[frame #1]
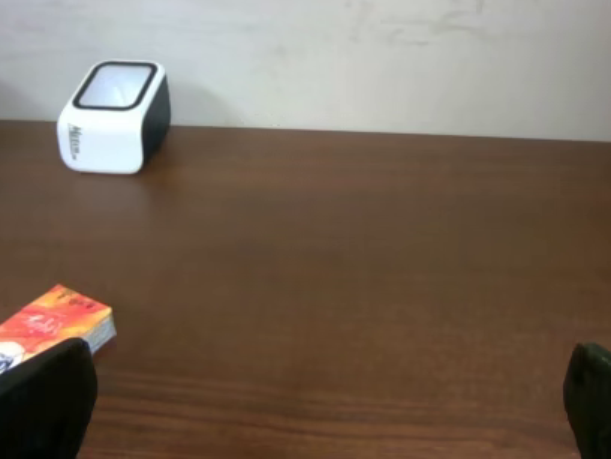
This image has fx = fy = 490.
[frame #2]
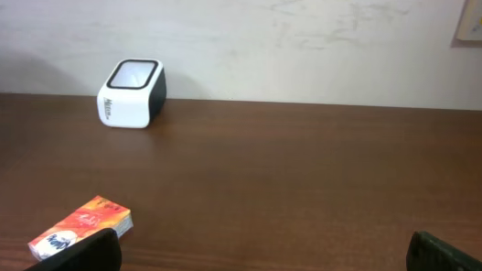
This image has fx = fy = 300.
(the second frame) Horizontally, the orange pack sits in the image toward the left.
